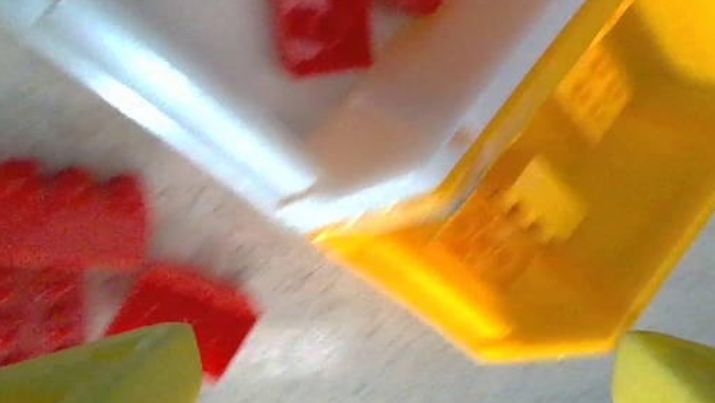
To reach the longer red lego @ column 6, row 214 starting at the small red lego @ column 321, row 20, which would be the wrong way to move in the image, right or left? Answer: right
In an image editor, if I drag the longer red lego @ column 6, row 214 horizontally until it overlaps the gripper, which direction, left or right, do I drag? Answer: right
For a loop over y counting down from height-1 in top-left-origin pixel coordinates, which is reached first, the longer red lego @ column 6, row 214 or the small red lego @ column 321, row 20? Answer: the longer red lego
